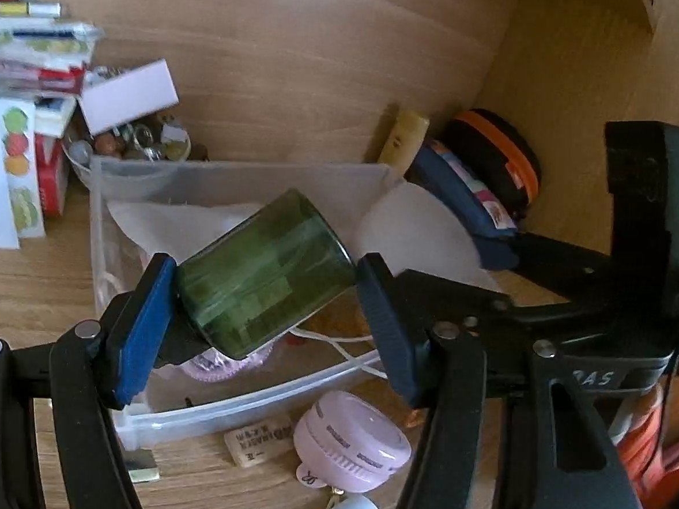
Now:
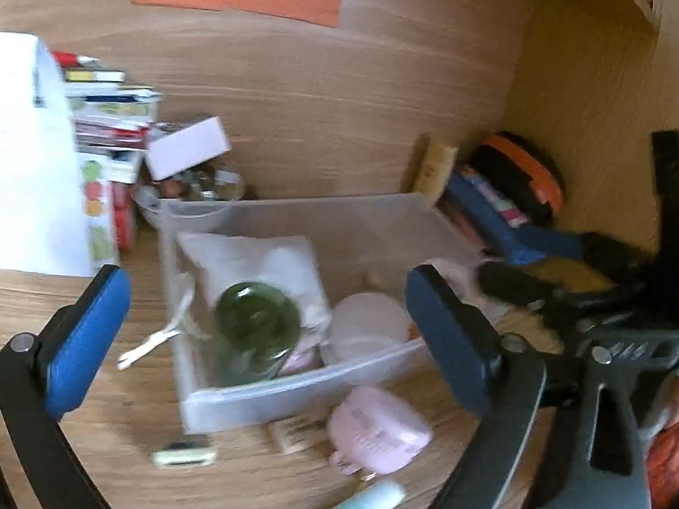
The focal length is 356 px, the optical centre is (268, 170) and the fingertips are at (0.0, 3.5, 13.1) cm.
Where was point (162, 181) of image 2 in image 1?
[98, 136]
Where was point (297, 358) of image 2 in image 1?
[254, 356]
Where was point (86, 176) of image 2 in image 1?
[9, 127]
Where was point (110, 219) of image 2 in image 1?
[35, 180]
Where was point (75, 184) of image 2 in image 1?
out of view
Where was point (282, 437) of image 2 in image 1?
[239, 448]
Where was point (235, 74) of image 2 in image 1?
[193, 18]
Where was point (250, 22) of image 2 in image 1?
out of view
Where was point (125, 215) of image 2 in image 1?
[52, 175]
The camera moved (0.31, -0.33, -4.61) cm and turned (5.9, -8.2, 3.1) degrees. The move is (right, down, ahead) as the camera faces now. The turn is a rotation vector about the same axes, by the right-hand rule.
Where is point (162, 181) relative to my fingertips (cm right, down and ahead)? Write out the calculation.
In image 1: (98, 136)
Lens distortion: too large to triangulate
Depth by eye ~ 30.5 cm
Right of the camera ~ -9.3 cm
Down from the camera ~ 1.0 cm
Offset = (right, down, depth) - fingertips = (-9.3, 1.0, 30.5) - (0.0, 3.5, 13.1) = (-9.3, -2.5, 17.4) cm
Is that point where the fingertips would close? no
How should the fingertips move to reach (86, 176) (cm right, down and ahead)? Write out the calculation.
In image 1: (9, 127)
Lens distortion: too large to triangulate
Depth by eye ~ 25.0 cm
Right of the camera ~ -14.1 cm
Down from the camera ~ 0.5 cm
Offset = (right, down, depth) - fingertips = (-14.1, 0.5, 25.0) - (0.0, 3.5, 13.1) = (-14.1, -3.0, 11.9) cm
Is that point where the fingertips would close? no
